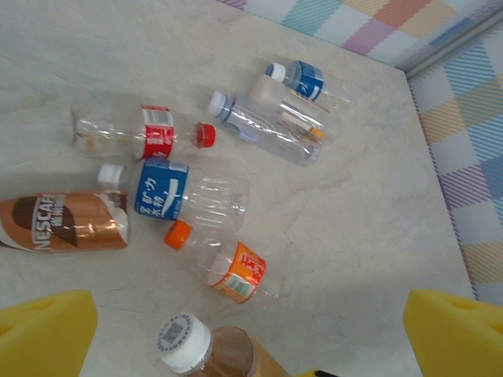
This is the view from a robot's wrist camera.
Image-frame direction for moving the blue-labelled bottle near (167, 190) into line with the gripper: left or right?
right

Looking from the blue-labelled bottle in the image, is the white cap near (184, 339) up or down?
down

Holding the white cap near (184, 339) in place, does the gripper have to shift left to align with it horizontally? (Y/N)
Y

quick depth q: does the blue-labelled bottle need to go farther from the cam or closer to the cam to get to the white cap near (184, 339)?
closer

